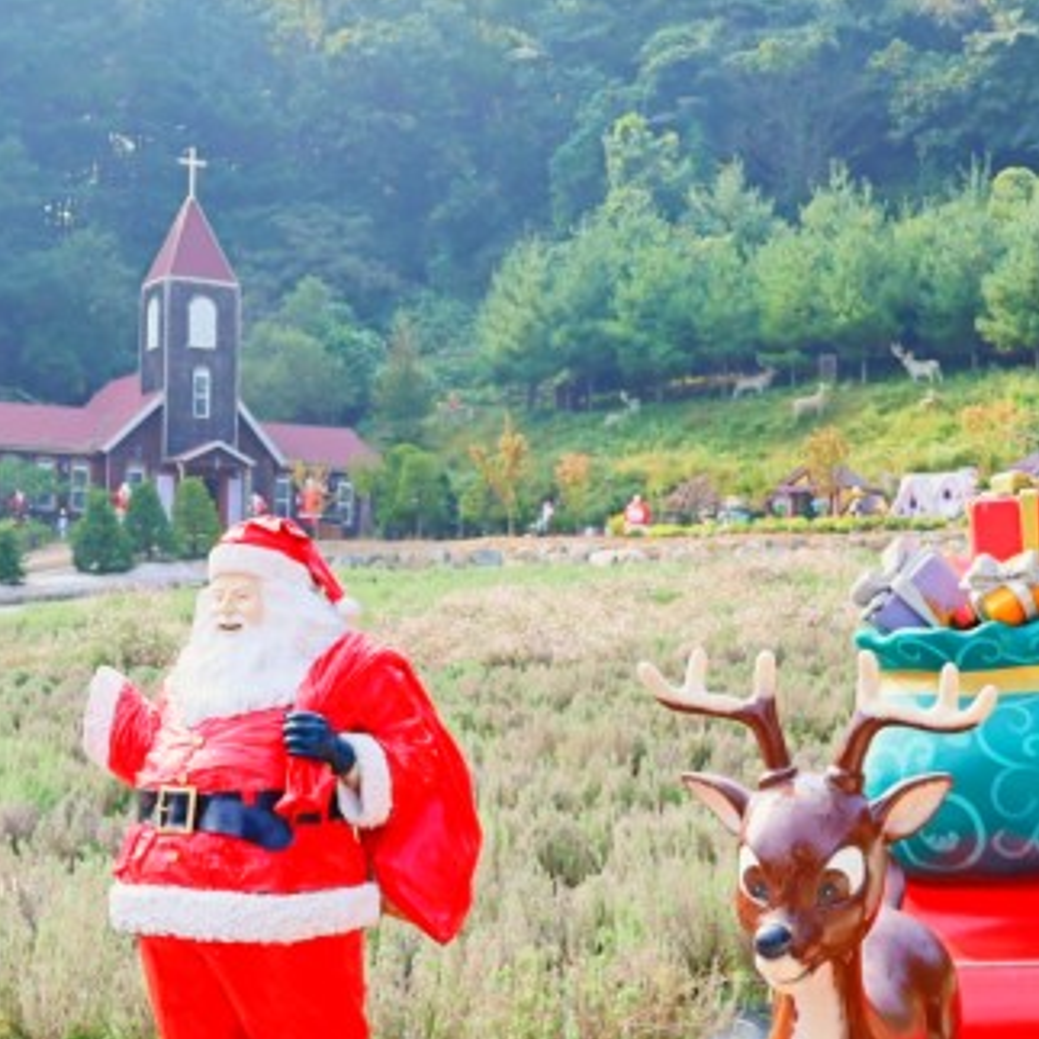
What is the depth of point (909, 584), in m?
5.164
